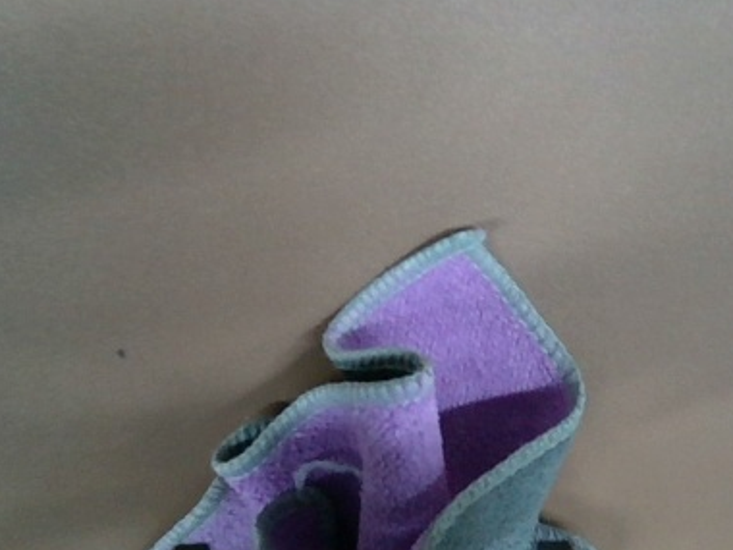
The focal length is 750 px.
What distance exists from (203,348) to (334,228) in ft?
0.146

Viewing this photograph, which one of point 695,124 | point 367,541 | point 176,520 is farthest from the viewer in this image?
point 176,520

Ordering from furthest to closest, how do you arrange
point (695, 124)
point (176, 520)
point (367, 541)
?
1. point (176, 520)
2. point (695, 124)
3. point (367, 541)

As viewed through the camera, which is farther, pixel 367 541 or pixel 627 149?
pixel 627 149

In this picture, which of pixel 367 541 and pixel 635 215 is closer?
pixel 367 541

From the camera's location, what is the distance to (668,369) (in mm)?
199

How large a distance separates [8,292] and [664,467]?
0.181 meters

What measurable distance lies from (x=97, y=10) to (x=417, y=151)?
73 millimetres

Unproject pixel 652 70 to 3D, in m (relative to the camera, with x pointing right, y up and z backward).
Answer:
(0.067, 0.047, -0.169)

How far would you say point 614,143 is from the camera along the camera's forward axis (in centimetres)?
17.5

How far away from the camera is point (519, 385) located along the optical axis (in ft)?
0.601

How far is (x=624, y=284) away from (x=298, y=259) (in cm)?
8.3

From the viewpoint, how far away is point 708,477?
0.704 feet

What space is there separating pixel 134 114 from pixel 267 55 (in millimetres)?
31

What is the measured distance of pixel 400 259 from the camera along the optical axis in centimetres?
18.2

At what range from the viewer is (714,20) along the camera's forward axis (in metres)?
0.166

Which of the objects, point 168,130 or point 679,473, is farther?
point 679,473

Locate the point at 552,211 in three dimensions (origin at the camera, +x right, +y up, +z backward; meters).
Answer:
(0.046, 0.015, -0.180)

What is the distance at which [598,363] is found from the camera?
19.7 centimetres

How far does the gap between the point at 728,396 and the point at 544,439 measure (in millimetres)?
75

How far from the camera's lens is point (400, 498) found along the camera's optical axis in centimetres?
15.1

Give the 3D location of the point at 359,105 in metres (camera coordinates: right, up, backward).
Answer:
(-0.001, 0.038, -0.168)

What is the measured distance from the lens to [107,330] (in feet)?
0.602
